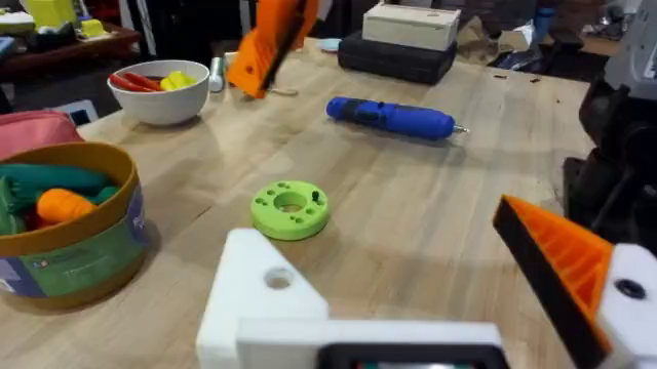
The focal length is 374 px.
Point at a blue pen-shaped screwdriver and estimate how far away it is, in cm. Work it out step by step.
Location: (389, 116)
Endpoints: (325, 105), (467, 131)
Span in the image = √((467 - 325)² + (131 - 105)²) = 144 px
Real span ≈ 23.4 cm
Depth = focal length × real span / span in the image = 374 × 23.4 / 144 = 60.8 cm
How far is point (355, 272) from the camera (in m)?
0.368
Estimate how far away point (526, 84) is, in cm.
80.0
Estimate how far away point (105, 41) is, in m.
1.344
